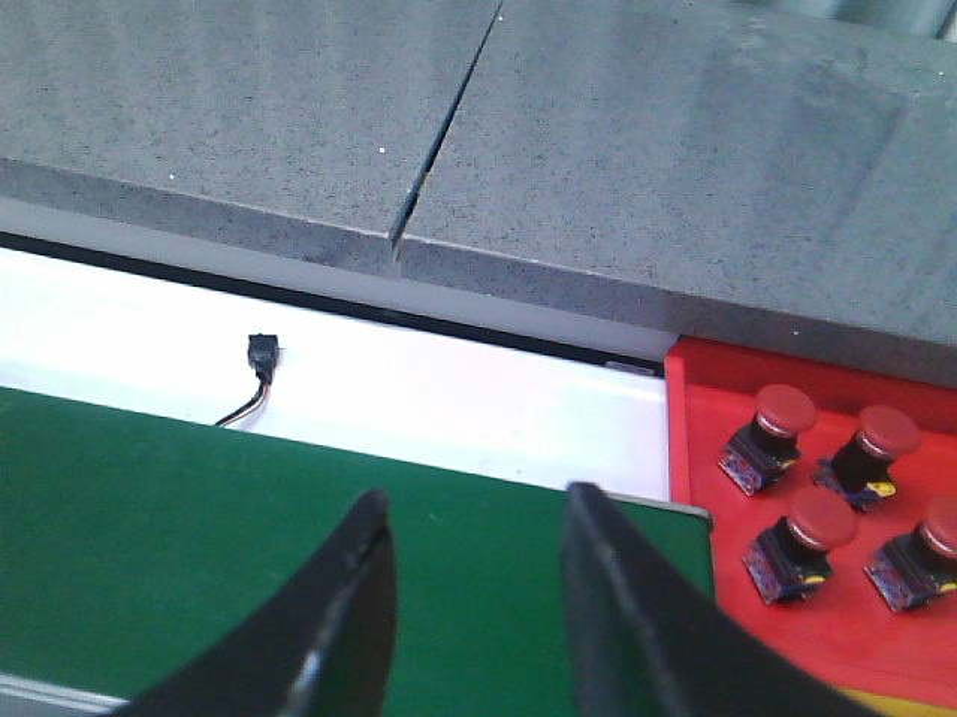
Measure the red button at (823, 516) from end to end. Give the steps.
True span ≈ 3.5 cm
Opposite edges: (800, 541), (841, 499)
Span in the image = √((841 - 800)² + (541 - 499)²) = 59 px
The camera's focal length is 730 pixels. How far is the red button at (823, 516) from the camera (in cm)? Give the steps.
Depth = focal length × true span / span in the image = 730 × 3.5 / 59 = 43.3 cm
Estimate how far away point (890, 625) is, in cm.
44.7
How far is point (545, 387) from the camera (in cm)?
55.9
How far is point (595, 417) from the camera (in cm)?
54.2
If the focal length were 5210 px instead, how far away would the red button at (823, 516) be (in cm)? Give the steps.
Depth = focal length × true span / span in the image = 5210 × 3.5 / 59 = 309.1 cm
